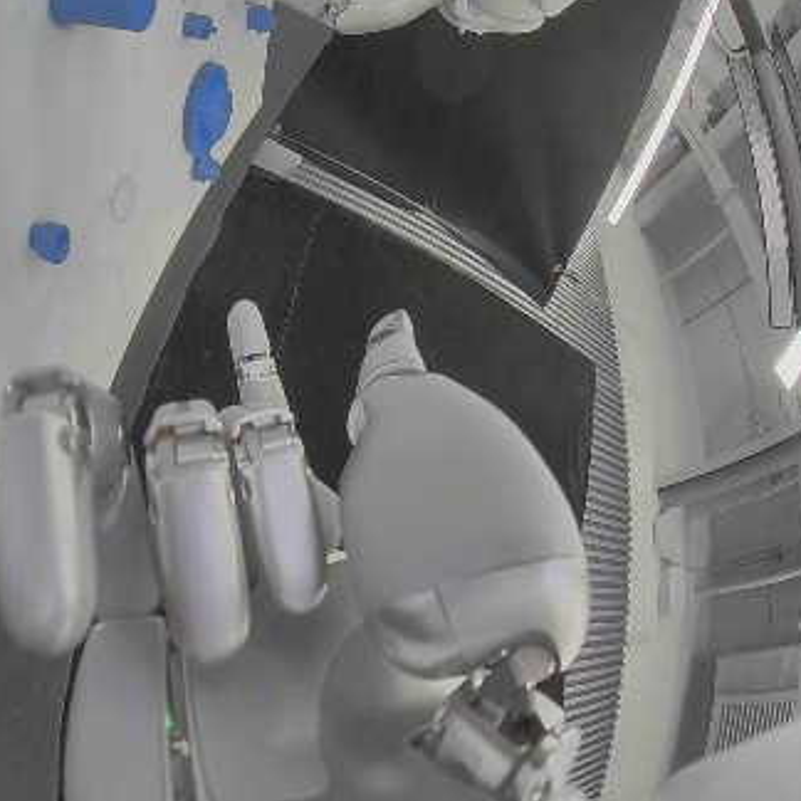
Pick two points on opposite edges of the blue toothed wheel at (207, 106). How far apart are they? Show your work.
True span ≈ 8.1 cm
Edge pixels: (207, 63), (207, 181)
Span in the image = 181 - 63 = 118 px
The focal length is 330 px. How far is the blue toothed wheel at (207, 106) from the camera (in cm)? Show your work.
Distance = focal length · true span / span in the image = 330 · 8.1 / 118 = 22.7 cm
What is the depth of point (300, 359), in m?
0.835
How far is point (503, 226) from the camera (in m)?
1.075
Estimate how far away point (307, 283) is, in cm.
88.5
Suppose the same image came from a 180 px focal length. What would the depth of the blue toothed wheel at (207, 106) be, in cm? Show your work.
Distance = focal length · true span / span in the image = 180 · 8.1 / 118 = 12.4 cm
